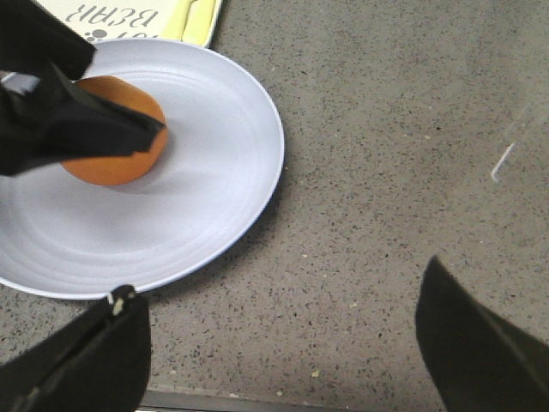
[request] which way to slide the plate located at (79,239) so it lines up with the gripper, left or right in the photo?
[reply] right
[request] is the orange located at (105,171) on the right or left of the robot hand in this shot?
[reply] left
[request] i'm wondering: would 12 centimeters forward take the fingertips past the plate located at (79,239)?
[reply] No
